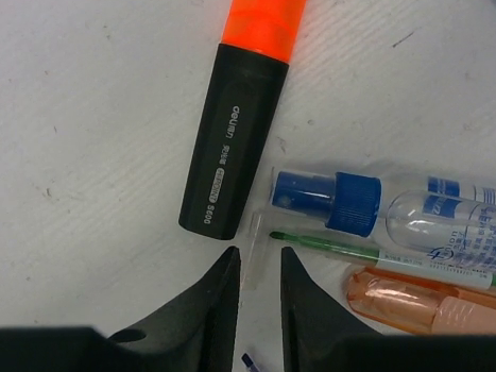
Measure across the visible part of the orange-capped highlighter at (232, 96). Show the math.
True size ≈ 2.6 cm
Opposite edges: (208, 89), (275, 109)
Size in pixels = √((275 - 208)² + (109 - 89)²) = 70 px
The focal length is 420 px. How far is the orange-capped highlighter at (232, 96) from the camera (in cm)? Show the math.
Depth = focal length · true size / size in pixels = 420 · 2.6 / 70 = 15.6 cm
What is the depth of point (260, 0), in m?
0.146
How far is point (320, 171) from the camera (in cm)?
17.1
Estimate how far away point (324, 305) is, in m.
0.096
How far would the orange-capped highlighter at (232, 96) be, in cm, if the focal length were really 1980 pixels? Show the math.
Depth = focal length · true size / size in pixels = 1980 · 2.6 / 70 = 73.5 cm
